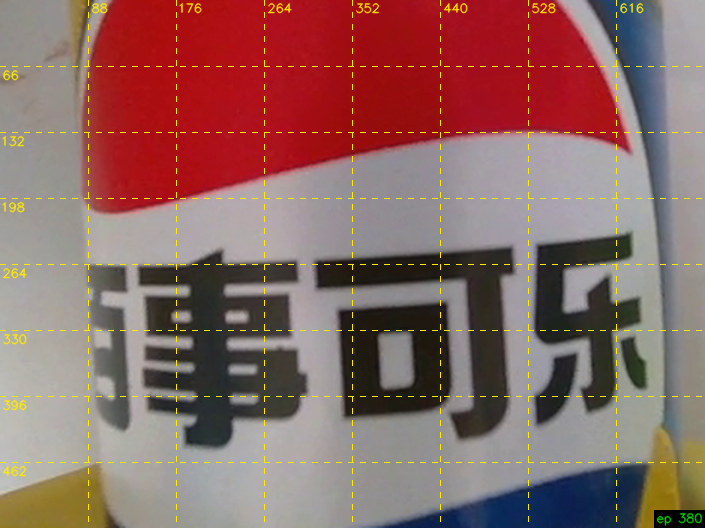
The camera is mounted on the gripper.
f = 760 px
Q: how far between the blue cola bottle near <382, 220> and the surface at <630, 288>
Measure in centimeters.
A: About 2.2 centimetres.
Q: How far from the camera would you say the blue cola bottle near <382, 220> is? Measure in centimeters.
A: About 5.5 centimetres.
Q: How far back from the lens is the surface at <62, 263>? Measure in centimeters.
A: About 11.3 centimetres.
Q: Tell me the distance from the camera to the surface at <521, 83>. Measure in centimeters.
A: About 5.6 centimetres.
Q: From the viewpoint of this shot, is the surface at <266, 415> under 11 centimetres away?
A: Yes.
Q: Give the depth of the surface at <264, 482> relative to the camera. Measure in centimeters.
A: About 5.7 centimetres.
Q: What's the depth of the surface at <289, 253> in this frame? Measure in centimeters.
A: About 5.6 centimetres.
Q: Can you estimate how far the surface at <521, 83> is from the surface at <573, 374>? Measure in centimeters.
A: About 2.3 centimetres.
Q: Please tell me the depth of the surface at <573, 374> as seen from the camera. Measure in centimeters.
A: About 5.8 centimetres.
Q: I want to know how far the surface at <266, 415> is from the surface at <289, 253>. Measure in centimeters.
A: About 1.2 centimetres.
